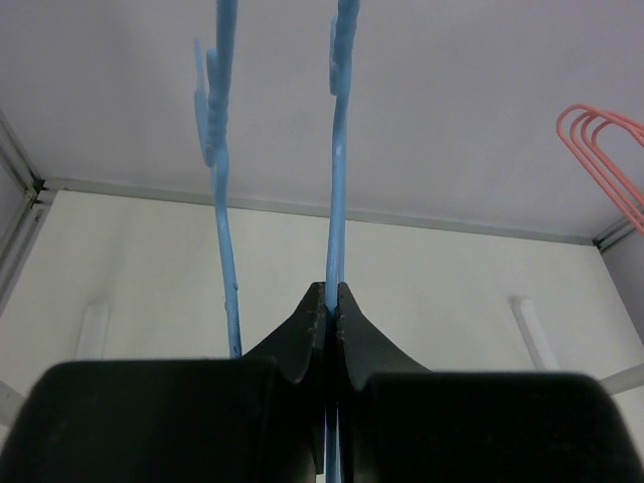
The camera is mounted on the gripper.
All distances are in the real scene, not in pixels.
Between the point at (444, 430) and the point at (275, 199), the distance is 753 mm.
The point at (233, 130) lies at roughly 631 mm from the camera.
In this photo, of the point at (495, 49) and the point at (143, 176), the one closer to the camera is the point at (495, 49).
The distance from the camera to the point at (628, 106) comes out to 610 mm.
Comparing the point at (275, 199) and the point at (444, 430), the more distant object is the point at (275, 199).
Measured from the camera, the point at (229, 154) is 671 mm away.
